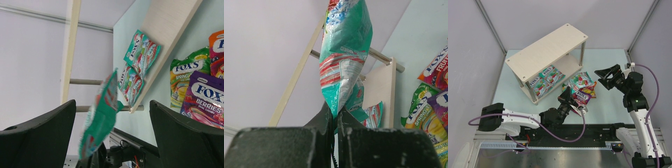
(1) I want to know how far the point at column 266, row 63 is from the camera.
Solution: 67.3 centimeters.
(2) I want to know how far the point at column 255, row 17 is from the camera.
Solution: 60.8 centimeters.
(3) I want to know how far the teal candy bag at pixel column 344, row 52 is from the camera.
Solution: 10.8 centimeters.
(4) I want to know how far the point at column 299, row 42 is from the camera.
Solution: 66.5 centimeters.
